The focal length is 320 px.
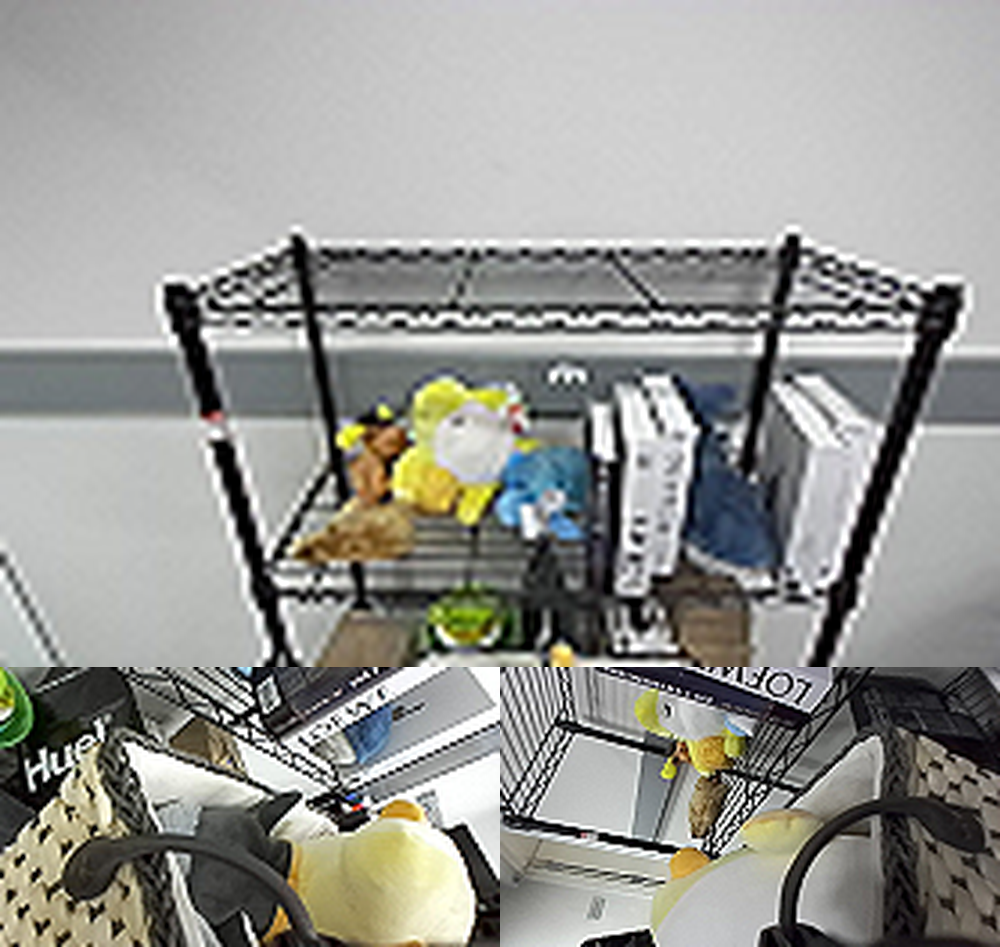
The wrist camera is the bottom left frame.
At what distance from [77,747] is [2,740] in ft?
0.372

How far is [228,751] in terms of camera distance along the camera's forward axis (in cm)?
80.5

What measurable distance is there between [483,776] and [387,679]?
8.980ft

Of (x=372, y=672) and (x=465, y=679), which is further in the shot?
(x=465, y=679)

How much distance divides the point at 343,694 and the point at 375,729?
0.158 m

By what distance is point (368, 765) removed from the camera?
2.040ft

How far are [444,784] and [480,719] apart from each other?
2.251 metres

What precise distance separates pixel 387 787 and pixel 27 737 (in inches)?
77.29

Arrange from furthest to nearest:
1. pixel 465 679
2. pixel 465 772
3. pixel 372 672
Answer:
pixel 465 772, pixel 465 679, pixel 372 672

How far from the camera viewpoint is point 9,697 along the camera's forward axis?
1.693ft

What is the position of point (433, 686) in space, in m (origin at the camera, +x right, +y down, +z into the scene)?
(0.320, -0.210, 0.571)

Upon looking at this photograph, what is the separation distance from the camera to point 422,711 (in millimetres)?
577

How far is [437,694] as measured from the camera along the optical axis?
0.564m

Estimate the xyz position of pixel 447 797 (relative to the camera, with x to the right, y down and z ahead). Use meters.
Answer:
(1.787, -0.081, 2.961)

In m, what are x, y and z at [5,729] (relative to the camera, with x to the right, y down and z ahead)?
(-0.408, -0.129, 0.523)

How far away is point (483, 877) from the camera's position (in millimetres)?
1910

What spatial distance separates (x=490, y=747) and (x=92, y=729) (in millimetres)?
2170

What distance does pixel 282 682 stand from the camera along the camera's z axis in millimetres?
468

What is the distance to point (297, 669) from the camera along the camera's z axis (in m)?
0.456

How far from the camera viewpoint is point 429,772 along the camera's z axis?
205.3 centimetres

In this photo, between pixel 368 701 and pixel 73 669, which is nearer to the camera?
pixel 368 701

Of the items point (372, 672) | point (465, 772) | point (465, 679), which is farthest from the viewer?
point (465, 772)
